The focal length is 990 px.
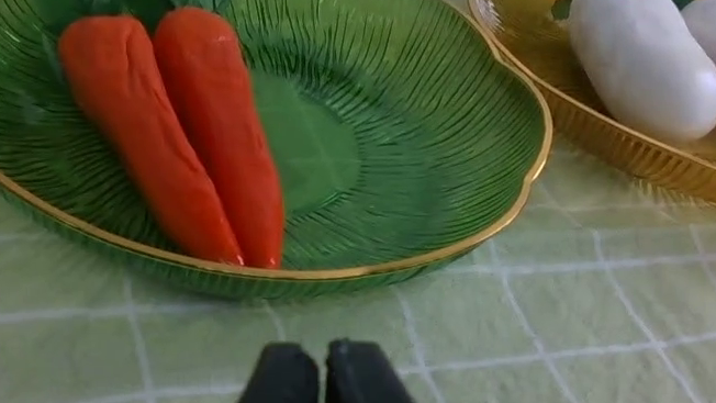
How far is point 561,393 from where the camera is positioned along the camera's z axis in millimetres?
348

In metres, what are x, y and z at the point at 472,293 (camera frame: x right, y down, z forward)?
(0.042, 0.034, 0.372)

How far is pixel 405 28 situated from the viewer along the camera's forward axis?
0.478 m

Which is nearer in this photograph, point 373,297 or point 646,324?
point 373,297

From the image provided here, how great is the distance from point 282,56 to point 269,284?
186 mm

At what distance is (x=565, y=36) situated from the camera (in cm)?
55.1

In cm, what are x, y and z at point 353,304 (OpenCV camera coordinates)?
(-0.2, 3.7, 35.3)

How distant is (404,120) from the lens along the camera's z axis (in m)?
0.451

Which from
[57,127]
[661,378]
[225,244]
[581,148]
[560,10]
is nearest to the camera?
[225,244]

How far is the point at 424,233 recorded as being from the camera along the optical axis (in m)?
0.388

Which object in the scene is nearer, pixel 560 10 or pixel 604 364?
pixel 604 364

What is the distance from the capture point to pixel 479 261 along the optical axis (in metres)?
0.386

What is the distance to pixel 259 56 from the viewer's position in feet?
1.541

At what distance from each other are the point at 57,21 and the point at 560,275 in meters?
0.238

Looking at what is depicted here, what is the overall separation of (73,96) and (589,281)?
0.219m

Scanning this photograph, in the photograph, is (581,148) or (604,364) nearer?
(604,364)

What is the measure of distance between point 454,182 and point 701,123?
0.126m

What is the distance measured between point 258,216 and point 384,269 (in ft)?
0.173

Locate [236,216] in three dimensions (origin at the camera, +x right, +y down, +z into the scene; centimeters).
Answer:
(-4.3, 0.5, 34.7)

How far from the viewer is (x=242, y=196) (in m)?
0.351

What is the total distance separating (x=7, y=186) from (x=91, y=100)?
0.084 meters

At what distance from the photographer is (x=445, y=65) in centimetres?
46.4

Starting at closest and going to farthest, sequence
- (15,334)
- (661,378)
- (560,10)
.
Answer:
(15,334) → (661,378) → (560,10)
